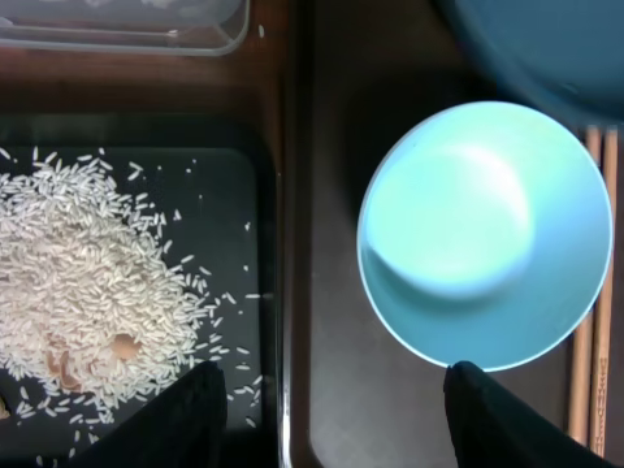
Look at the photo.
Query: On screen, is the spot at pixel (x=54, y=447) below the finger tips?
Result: yes
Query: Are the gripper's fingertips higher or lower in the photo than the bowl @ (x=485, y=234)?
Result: lower
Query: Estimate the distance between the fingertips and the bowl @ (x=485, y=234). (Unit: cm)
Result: 16.3 cm
